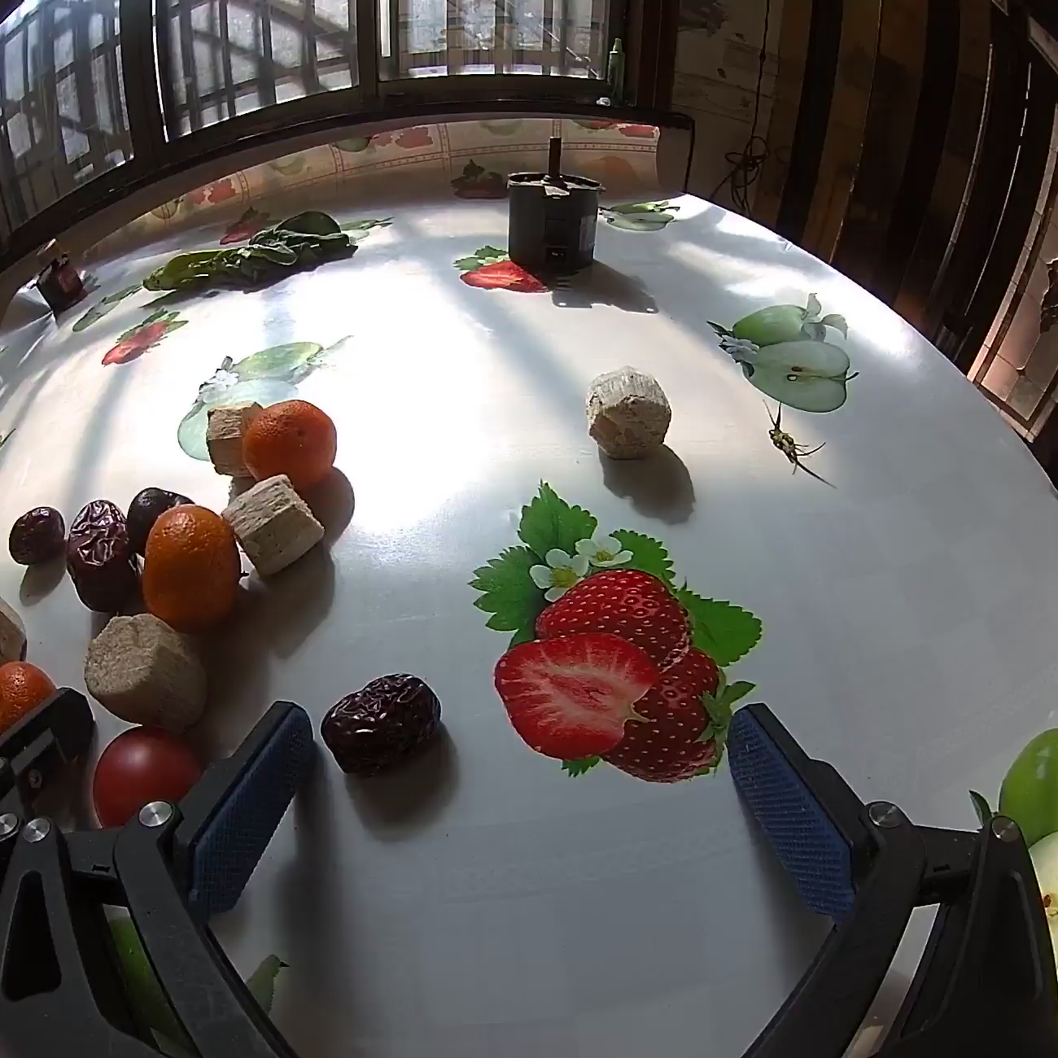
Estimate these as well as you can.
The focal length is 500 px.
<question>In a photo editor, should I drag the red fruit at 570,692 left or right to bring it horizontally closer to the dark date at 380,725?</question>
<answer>Left.</answer>
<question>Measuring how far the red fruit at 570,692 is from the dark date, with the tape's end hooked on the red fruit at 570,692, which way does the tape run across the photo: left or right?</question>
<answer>Left.</answer>
